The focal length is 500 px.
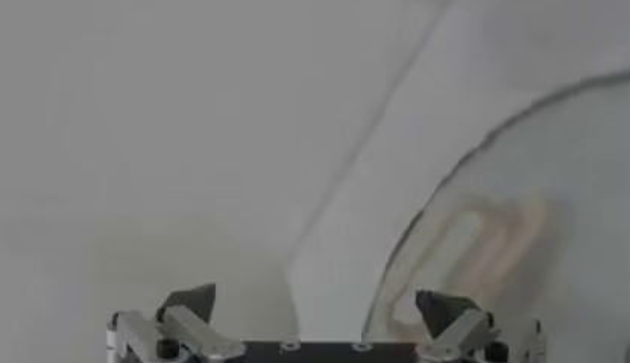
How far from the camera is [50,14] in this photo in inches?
21.50

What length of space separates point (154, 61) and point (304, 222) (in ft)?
0.897

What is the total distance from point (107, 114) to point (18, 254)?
20.7 cm

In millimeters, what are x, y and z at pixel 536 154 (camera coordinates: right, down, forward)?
(137, -17, 315)

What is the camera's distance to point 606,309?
0.224 meters

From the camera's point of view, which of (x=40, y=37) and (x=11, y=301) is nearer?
(x=40, y=37)

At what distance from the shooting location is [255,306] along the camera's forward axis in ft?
2.198

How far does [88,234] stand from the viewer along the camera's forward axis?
60.9 cm

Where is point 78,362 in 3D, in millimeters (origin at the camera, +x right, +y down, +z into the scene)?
(-314, 239, 645)

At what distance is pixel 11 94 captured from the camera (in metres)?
0.554

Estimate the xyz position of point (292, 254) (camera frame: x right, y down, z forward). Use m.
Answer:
(-0.031, 0.096, 0.663)

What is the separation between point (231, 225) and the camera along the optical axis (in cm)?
64.2

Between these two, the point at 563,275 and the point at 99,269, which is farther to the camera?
the point at 99,269

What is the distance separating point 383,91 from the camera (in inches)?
24.88

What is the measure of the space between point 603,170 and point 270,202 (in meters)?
0.435

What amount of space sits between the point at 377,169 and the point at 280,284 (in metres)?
0.218

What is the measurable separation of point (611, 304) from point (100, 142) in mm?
541

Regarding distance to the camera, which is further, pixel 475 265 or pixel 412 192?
pixel 412 192

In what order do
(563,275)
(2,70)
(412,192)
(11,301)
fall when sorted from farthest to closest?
1. (11,301)
2. (2,70)
3. (412,192)
4. (563,275)

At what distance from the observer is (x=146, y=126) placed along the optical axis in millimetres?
594

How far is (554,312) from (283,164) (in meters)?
0.429

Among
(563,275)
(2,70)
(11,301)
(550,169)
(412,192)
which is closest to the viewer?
(563,275)

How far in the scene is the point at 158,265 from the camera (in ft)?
2.090
